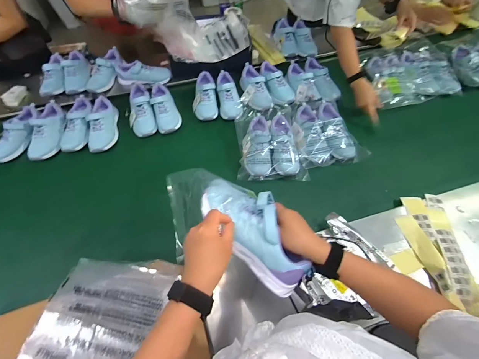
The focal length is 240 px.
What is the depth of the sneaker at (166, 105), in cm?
97.6
